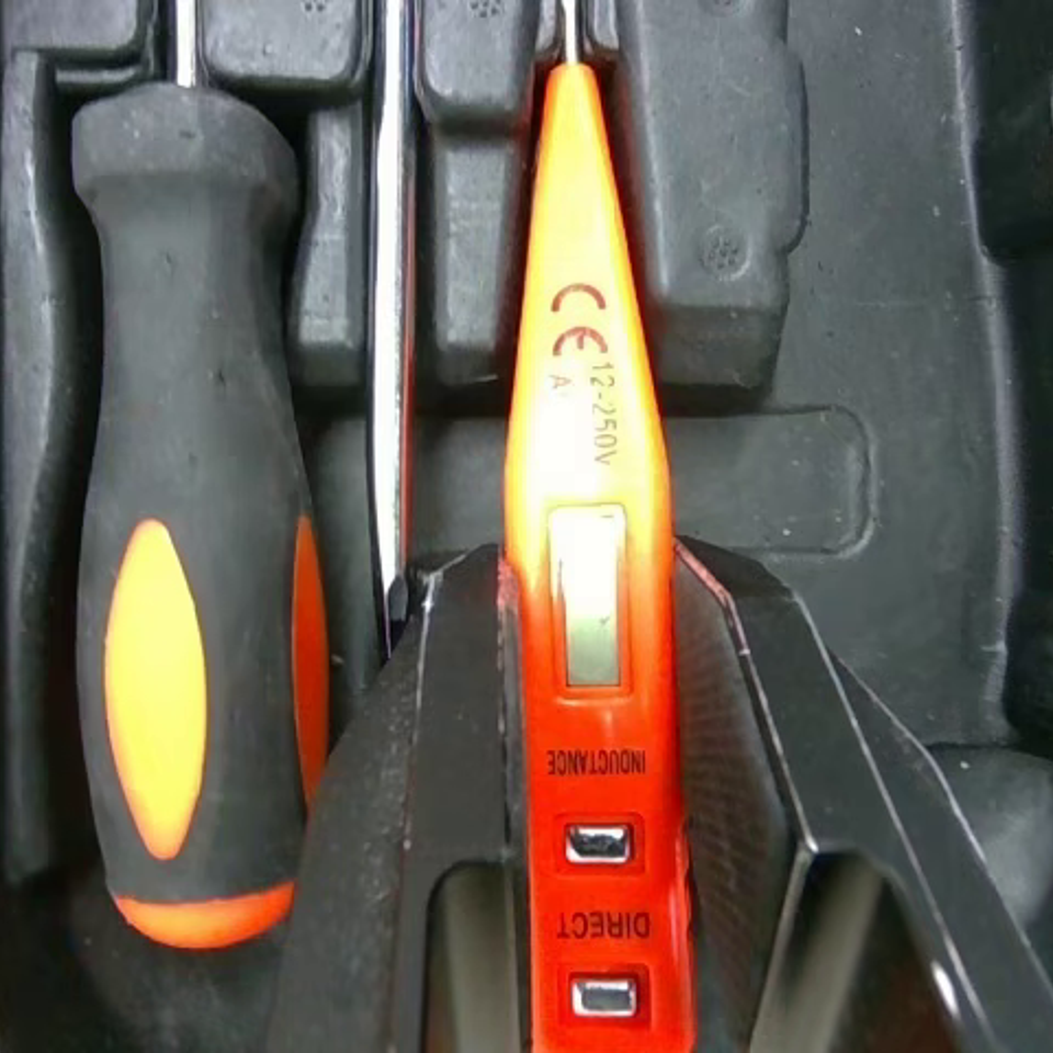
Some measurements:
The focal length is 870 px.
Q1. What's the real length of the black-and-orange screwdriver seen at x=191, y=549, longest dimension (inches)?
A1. 3 in

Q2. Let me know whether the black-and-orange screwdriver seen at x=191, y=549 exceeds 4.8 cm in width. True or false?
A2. False

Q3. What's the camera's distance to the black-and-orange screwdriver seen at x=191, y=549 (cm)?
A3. 8 cm

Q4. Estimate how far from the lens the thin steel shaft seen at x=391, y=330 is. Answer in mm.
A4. 92 mm

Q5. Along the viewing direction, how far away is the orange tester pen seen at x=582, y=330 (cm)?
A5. 9 cm

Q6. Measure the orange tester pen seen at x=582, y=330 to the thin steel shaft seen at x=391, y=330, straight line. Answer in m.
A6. 0.02 m

